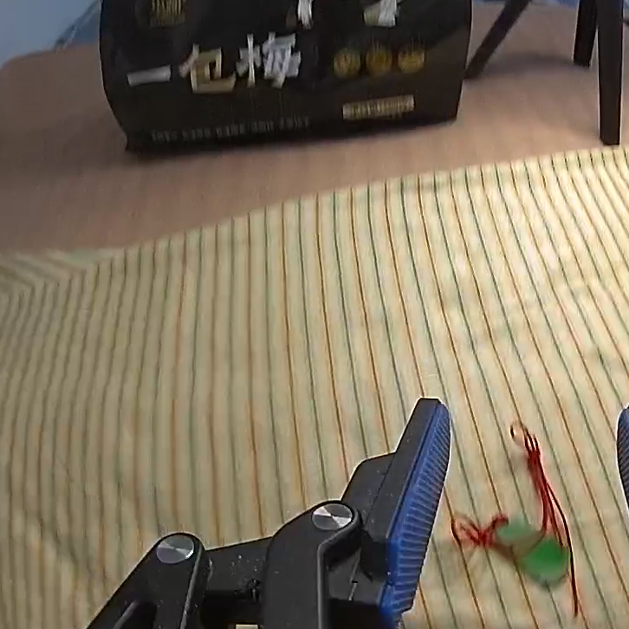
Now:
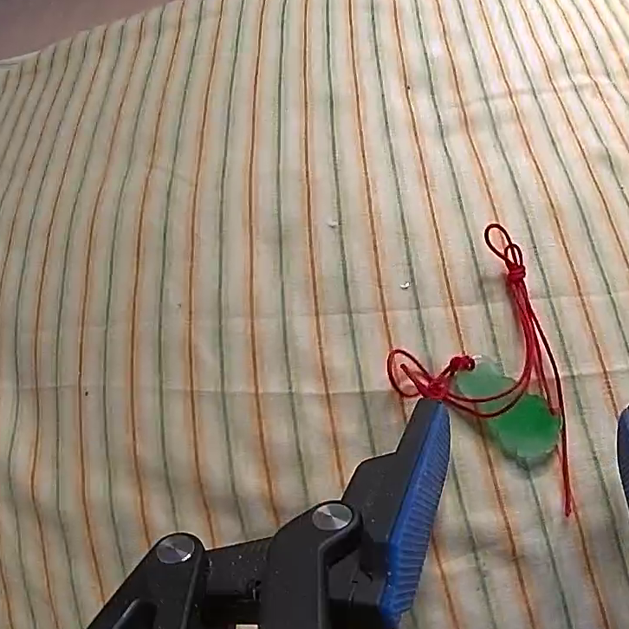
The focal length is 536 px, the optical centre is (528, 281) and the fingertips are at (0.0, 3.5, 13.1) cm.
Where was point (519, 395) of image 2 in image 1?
[540, 538]
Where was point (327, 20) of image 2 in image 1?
[372, 243]
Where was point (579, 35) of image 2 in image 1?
[574, 239]
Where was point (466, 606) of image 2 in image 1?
out of view
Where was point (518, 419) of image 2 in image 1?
[540, 554]
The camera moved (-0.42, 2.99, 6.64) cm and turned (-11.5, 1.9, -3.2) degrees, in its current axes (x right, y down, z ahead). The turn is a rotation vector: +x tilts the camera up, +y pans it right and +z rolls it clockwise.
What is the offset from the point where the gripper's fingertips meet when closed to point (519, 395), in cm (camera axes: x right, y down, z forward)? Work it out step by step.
Match in image 1: (540, 538)
Lens distortion: too large to triangulate
Depth ≈ 14.0 cm
Right of the camera = (x - centre x) * depth / focal length = (519 - 528) * 14.0 / 536 = -0.2 cm
Down from the camera = (y - centre y) * depth / focal length = (395 - 281) * 14.0 / 536 = 3.0 cm
From the fingertips = (right, down, depth) - fingertips = (-0.2, 3.0, 14.0) - (0.0, 3.5, 13.1) = (-0.2, -0.5, 0.9) cm
If I closed now, would that point be between the fingertips? maybe
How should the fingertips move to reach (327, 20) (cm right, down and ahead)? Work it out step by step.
Match in image 1: (372, 243)
Lens distortion: too large to triangulate
Depth ≈ 19.0 cm
Right of the camera ≈ -8.3 cm
Down from the camera ≈ -10.7 cm
From the fingertips = (right, down, depth) - fingertips = (-8.3, -10.7, 19.0) - (0.0, 3.5, 13.1) = (-8.3, -14.2, 5.9) cm
If I closed now, would that point be between the fingertips? no
